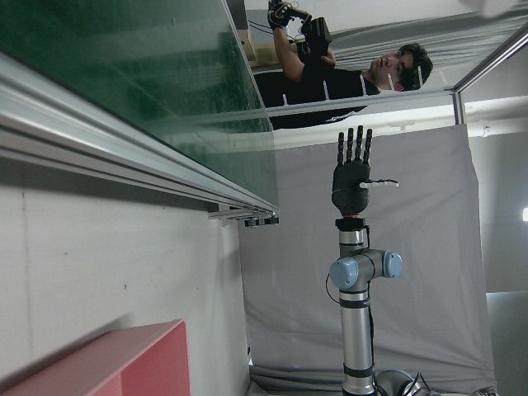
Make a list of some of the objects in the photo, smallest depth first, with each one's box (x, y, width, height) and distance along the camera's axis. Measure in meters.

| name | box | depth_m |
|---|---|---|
| green glass panel | [0, 0, 278, 205] | 0.297 |
| pink box | [2, 320, 189, 76] | 0.546 |
| gray curtain | [239, 125, 256, 269] | 1.456 |

